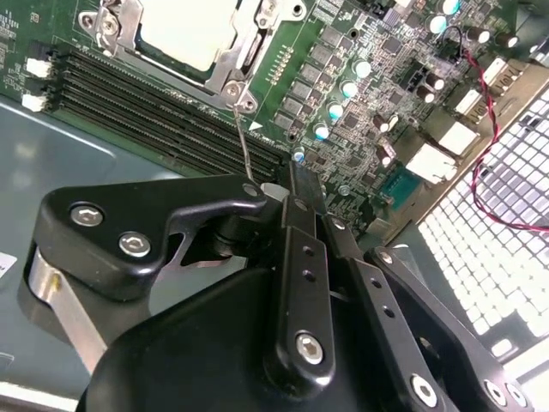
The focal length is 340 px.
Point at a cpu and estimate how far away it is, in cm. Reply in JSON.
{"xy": [185, 30], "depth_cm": 17.1}
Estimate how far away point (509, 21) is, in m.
0.174
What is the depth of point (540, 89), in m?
0.158
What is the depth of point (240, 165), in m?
0.219
